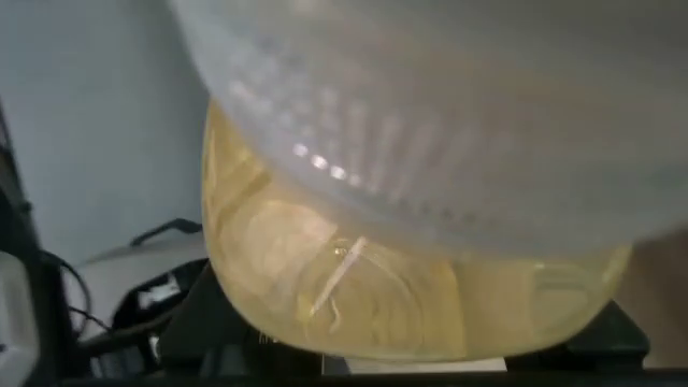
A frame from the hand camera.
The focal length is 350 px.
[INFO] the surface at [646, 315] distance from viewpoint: 36 cm
